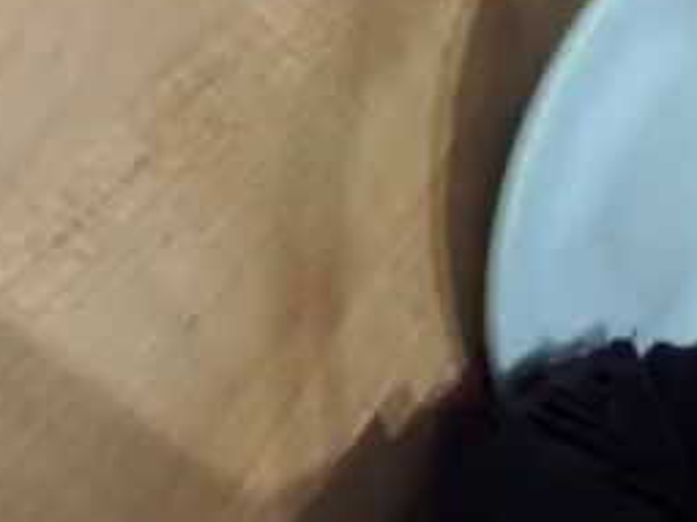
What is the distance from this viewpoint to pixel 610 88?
0.185 metres

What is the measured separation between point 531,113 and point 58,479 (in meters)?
0.112

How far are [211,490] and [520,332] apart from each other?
7.7 cm

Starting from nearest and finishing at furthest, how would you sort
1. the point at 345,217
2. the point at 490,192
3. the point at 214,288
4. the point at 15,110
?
the point at 15,110 → the point at 214,288 → the point at 345,217 → the point at 490,192

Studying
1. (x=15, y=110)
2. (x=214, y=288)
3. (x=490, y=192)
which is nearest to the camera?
(x=15, y=110)

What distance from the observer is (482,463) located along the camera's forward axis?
15.0 cm

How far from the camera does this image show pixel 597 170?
0.617 feet

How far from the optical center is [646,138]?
0.634 feet

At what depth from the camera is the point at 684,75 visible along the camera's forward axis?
0.194m

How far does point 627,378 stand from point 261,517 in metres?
0.071

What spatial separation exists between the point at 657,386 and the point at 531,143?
0.050m

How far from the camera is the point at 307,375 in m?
0.140

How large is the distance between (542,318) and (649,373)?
0.075 feet

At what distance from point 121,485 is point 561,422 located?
0.253 ft

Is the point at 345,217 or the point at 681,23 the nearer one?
the point at 345,217

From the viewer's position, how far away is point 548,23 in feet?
0.654

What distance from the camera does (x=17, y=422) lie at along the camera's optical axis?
10.1 cm

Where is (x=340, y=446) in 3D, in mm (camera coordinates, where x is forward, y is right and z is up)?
(147, -1, -27)

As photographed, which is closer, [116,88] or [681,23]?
[116,88]

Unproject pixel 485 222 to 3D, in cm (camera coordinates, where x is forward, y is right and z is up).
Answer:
(17.6, 2.4, 0.7)

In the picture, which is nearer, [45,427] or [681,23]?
[45,427]

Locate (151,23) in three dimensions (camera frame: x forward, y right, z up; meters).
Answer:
(0.113, -0.022, 0.026)

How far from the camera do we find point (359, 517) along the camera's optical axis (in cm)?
15.1
